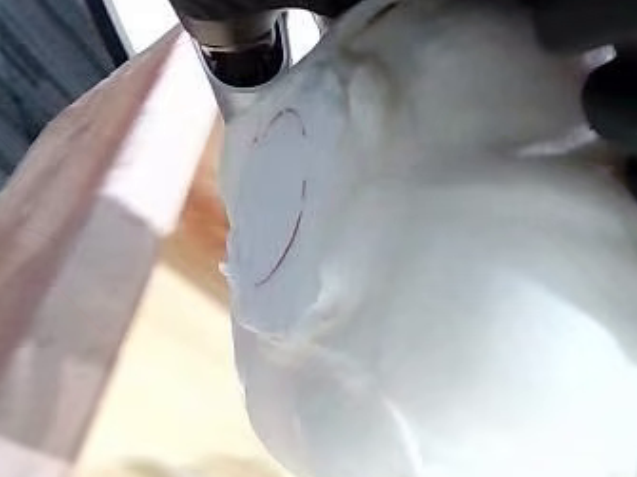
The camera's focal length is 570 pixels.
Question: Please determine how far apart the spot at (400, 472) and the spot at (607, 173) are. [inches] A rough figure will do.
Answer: about 2 inches

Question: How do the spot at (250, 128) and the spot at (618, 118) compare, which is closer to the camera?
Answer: the spot at (618, 118)

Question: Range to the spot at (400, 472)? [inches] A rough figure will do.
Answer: about 3 inches

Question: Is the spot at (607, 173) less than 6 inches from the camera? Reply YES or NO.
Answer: YES

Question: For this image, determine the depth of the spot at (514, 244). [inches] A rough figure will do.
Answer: about 3 inches

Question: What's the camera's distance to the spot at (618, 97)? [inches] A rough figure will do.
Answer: about 2 inches

